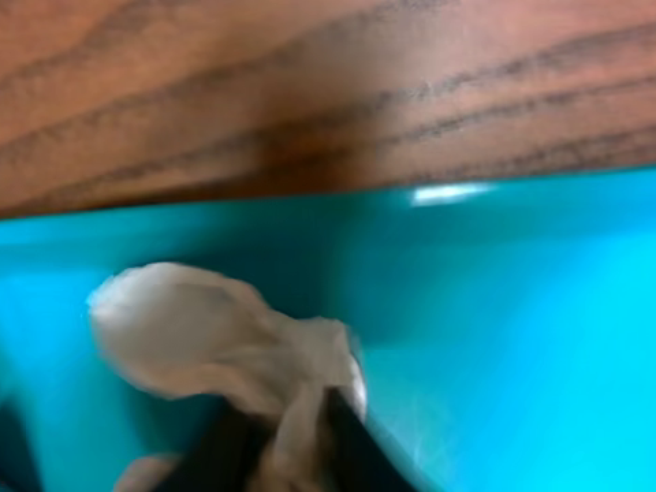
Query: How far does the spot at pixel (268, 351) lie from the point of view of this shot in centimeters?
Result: 9.4 cm
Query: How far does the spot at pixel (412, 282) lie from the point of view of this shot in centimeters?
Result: 10.7 cm
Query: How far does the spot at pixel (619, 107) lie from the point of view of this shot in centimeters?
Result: 10.1 cm
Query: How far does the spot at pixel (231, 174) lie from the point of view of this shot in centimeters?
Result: 10.5 cm
